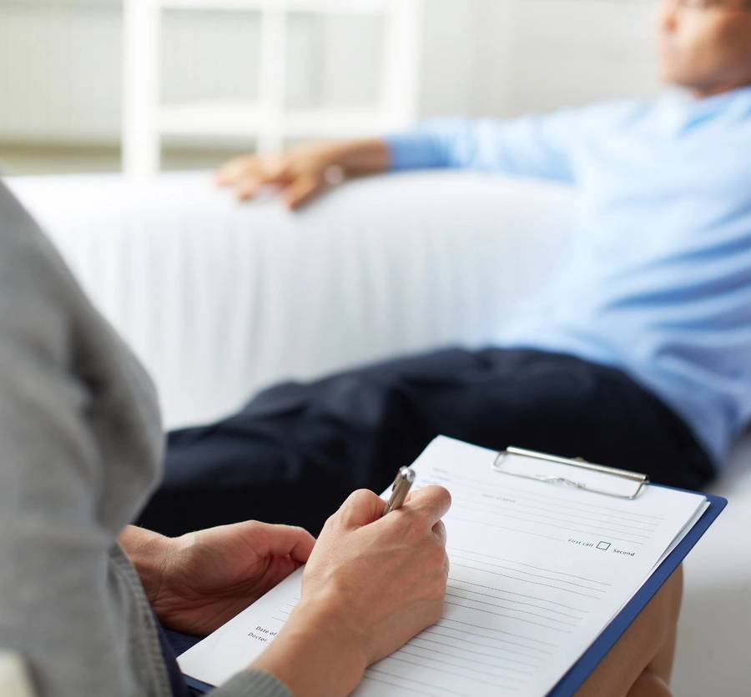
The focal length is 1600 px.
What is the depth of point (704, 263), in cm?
178.2
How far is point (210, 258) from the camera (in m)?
1.89
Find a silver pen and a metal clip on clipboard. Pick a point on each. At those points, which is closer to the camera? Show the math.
Silver pen: at (400, 489), depth ≈ 115.5 cm
Metal clip on clipboard: at (571, 473), depth ≈ 130.1 cm
Depths: 115.5 < 130.1
Answer: silver pen
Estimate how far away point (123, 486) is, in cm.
98.0
